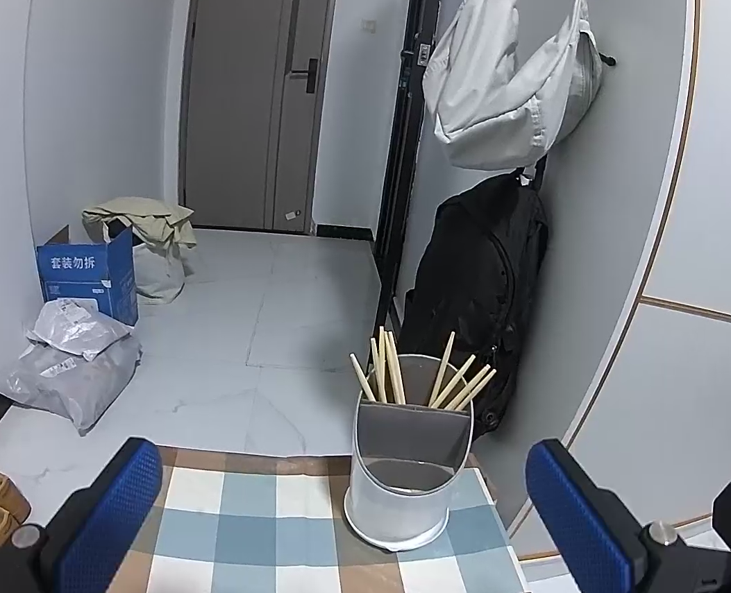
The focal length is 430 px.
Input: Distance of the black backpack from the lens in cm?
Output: 58.4 centimetres.
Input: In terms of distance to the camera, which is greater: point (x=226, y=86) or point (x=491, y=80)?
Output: Point (x=226, y=86).
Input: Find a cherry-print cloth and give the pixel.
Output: No cherry-print cloth in this image.
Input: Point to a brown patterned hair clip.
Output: Not in frame.
